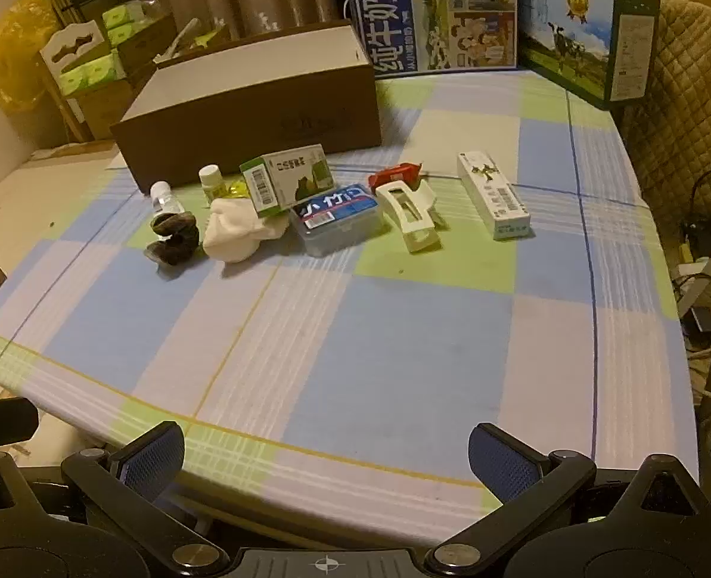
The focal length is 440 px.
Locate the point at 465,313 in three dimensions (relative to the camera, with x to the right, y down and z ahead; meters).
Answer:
(0.093, 0.020, 0.368)

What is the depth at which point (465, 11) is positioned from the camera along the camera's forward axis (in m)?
0.625

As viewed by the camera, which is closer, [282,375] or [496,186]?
[282,375]

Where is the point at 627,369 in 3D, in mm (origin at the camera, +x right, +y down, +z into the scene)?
(220, 61, 307)

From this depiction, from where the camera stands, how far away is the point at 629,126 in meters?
0.696

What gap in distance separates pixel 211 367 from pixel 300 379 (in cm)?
8.1

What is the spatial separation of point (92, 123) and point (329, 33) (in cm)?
116.4

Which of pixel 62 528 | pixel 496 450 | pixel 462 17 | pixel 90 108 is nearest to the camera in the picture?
pixel 62 528

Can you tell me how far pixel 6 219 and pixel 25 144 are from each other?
21.89 inches

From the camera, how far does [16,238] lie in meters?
1.099

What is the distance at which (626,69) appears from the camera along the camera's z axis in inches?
21.38

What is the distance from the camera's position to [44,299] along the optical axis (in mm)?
450

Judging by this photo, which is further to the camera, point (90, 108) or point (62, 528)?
point (90, 108)

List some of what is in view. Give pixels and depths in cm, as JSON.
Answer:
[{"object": "green carton", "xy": [288, 179], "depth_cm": 42.1}, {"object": "brown open box", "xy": [250, 109], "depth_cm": 50.5}, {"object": "long white box", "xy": [494, 193], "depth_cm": 43.5}, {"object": "blue label", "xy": [336, 213], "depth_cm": 43.1}, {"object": "white sock", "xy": [235, 232], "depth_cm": 41.6}, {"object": "dark sock", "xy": [173, 239], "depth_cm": 44.1}]

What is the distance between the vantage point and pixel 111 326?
0.405 meters

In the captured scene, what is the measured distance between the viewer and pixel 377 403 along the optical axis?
0.319m

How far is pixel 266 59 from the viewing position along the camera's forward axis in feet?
2.220

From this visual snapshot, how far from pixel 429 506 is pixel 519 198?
1.129 feet
